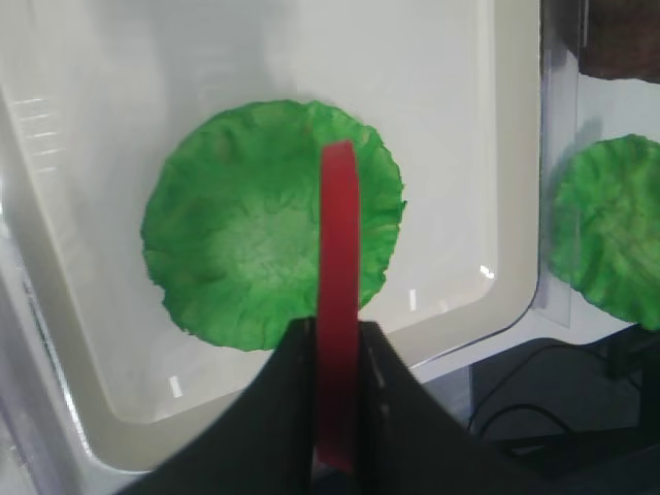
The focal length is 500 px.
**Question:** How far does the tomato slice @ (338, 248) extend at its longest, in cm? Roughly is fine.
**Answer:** 7 centimetres

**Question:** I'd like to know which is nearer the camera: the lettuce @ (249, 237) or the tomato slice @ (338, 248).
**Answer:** the tomato slice

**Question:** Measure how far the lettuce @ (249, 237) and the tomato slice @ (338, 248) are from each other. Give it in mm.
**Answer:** 133 millimetres

